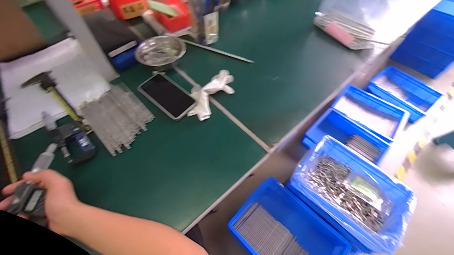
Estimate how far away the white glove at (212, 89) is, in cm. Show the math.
Endpoints: (186, 116), (229, 73)
Actual size ≈ 15.5 cm
Apparent size = √((229 − 186)² + (116 − 73)²) = 61 px
Focal length ≈ 200 px
Depth = focal length × actual size ÷ apparent size = 200 × 15.5 ÷ 61 = 50.8 cm
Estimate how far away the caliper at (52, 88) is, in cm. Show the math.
Endpoints: (23, 83), (92, 131)
Actual size ≈ 20.2 cm
Apparent size = √((92 − 23)² + (131 − 83)²) = 84 px
Depth = focal length × actual size ÷ apparent size = 200 × 20.2 ÷ 84 = 48.1 cm
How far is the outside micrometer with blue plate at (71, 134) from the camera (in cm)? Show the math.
Endpoints: (45, 111), (77, 163)
Actual size ≈ 13.0 cm
Apparent size = √((77 − 45)² + (163 − 111)²) = 61 px
Depth = focal length × actual size ÷ apparent size = 200 × 13.0 ÷ 61 = 42.6 cm
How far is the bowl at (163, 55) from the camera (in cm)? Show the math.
Endpoints: (134, 52), (186, 52)
Actual size ≈ 14.4 cm
Apparent size = 186 − 134 = 52 px
Depth = focal length × actual size ÷ apparent size = 200 × 14.4 ÷ 52 = 55.4 cm
